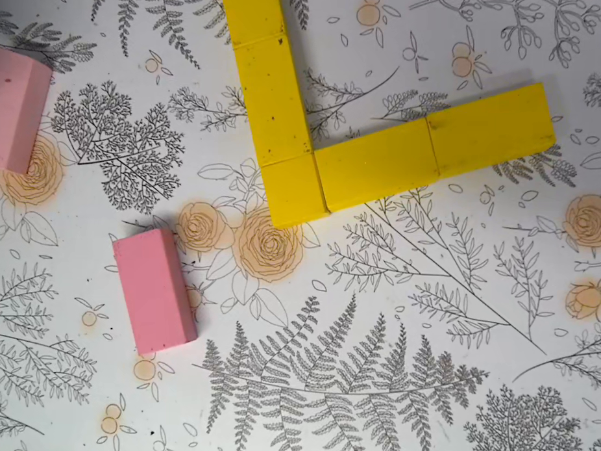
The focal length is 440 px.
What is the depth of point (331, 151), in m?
0.231
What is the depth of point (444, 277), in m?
0.243
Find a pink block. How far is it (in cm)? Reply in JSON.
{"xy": [145, 253], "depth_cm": 23.9}
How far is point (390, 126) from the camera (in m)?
0.244
